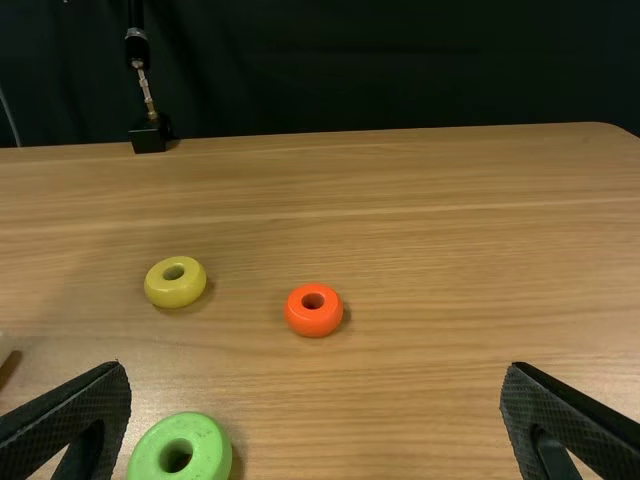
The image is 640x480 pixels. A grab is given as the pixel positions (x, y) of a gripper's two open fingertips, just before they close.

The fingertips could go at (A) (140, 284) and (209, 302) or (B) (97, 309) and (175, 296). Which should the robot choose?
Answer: A

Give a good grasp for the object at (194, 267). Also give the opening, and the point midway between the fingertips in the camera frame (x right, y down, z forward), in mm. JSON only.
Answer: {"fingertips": [[135, 302], [218, 274]], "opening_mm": 70, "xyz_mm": [-114, 39, 326]}

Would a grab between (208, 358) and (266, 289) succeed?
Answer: No

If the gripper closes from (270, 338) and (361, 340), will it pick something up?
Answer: No

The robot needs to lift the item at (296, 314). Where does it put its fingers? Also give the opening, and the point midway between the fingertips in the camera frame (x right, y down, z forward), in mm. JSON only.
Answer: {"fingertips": [[271, 319], [357, 315]], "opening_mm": 65, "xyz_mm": [1, 57, 294]}

